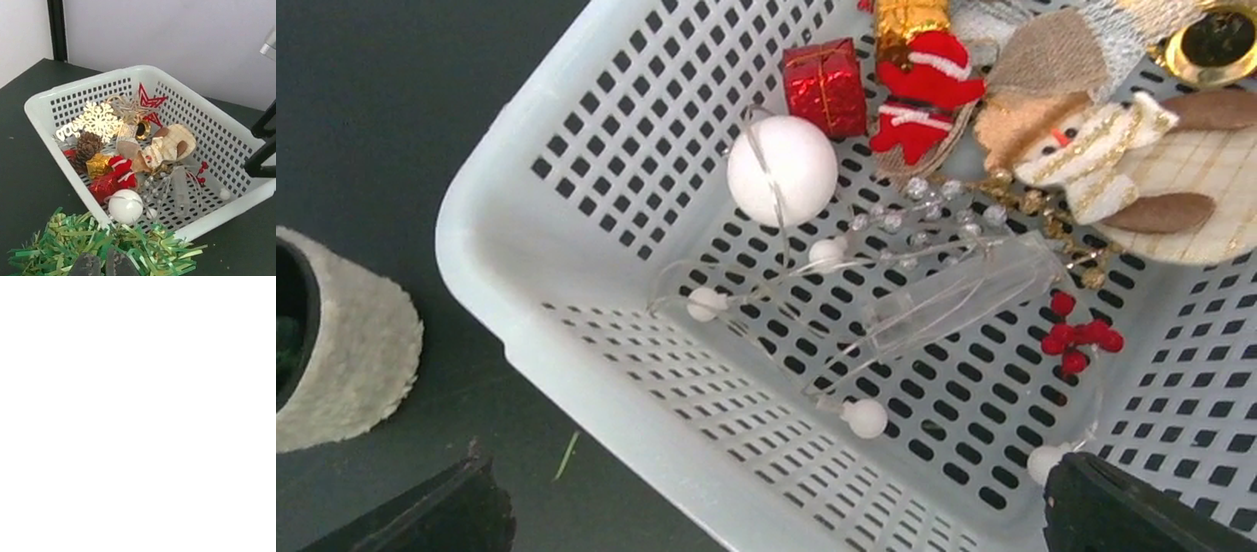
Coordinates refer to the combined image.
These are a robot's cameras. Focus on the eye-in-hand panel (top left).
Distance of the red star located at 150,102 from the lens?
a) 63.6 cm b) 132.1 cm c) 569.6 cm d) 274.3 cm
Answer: a
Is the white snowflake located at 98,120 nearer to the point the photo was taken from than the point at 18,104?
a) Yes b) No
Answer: a
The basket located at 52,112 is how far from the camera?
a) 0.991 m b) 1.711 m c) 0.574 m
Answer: c
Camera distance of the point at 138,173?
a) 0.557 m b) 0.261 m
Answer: a
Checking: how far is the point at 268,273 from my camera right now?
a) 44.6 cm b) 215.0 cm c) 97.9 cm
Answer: a
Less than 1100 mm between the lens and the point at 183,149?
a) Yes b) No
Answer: a
